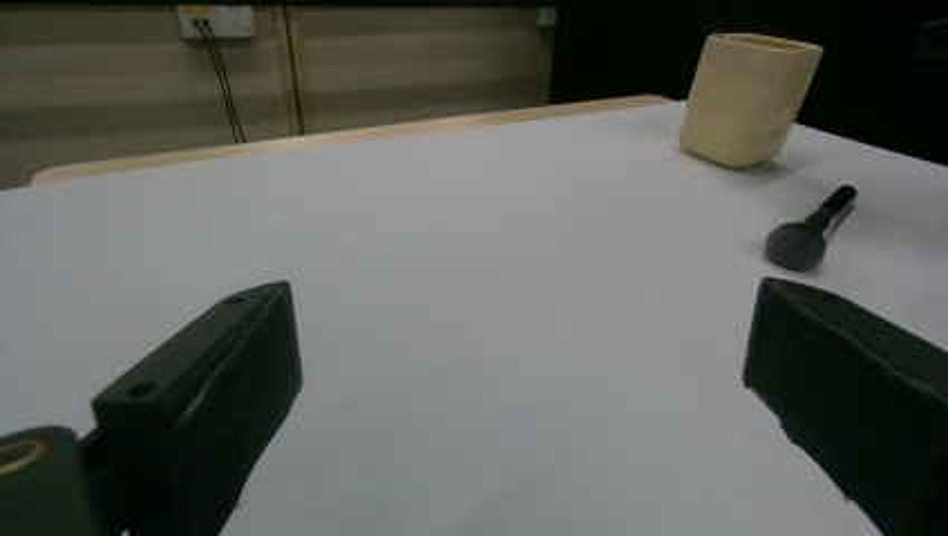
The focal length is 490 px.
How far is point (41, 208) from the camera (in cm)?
32.5
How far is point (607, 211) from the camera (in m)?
0.374
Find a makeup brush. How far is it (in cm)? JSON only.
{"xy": [794, 251], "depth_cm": 31.6}
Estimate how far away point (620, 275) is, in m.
0.301
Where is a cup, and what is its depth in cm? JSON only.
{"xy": [754, 72], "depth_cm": 41.7}
